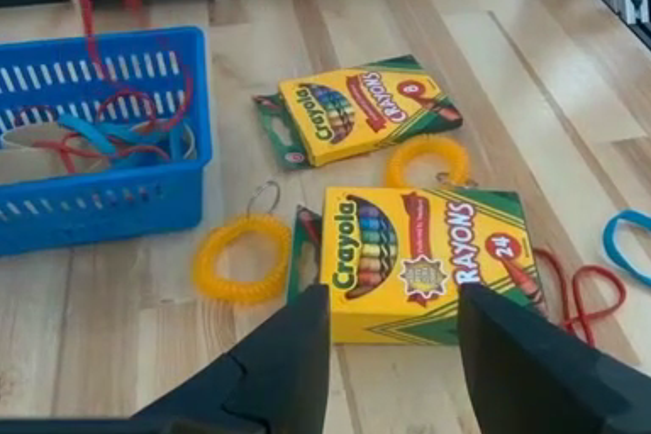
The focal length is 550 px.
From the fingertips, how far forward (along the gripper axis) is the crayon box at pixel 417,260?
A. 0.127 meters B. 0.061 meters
A.
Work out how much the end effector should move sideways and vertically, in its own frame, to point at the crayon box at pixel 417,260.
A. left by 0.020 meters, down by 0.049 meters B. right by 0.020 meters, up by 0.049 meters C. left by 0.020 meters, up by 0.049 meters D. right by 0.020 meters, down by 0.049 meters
D.
